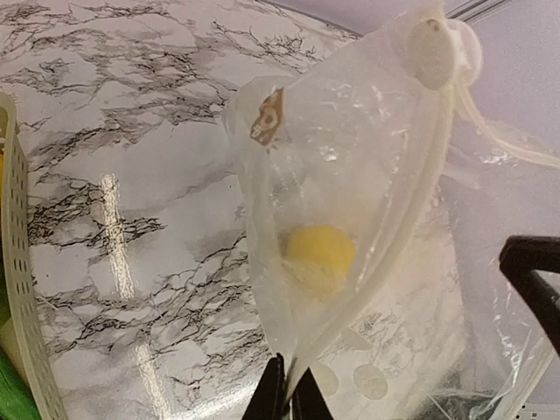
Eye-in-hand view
<question>i need the depth for pixel (490, 146)</question>
<answer>517 mm</answer>
<question>Need the closer of pixel (302, 131) and pixel (507, 367) to the camera.</question>
<answer>Pixel (302, 131)</answer>
<question>So how far away from us is pixel (248, 61) in this picture?</question>
<answer>332 mm</answer>
<question>What's the camera depth reading for pixel (81, 318)?</question>
<answer>187 mm</answer>
<question>Next, the distance between pixel (170, 193) and pixel (507, 367).</question>
<answer>753 mm</answer>
<question>What is the distance between the camera and pixel (182, 116)?</question>
<answer>270 mm</answer>
<question>is the camera less than 540 mm away from pixel (170, 193)
True or false?</question>
<answer>True</answer>
<question>If I drew a straight line from pixel (248, 61) to pixel (81, 318), how long would it be?</question>
<answer>331 mm</answer>
